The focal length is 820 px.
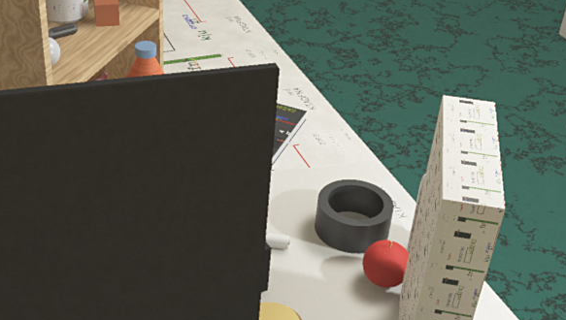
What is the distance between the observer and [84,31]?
3.875ft

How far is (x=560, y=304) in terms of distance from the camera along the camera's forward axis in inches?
88.07

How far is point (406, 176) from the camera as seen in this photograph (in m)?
2.664

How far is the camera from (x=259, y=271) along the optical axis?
2.048 ft

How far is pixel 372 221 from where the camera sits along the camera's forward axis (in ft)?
3.558

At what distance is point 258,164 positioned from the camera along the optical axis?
1.851 ft

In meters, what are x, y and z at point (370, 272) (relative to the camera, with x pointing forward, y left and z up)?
(1.030, -0.109, -0.140)

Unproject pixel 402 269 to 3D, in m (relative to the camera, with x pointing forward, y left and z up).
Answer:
(1.023, -0.147, -0.135)

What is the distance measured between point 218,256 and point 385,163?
7.061 ft

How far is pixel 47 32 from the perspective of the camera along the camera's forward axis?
96.4 cm

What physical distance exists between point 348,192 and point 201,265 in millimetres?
575

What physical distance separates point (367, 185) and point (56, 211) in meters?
0.672

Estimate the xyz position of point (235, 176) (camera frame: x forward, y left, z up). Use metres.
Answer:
(0.564, 0.033, -0.011)

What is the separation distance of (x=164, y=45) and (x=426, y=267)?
3.022 ft

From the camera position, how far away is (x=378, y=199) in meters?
1.138

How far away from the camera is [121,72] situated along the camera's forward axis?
1348 millimetres
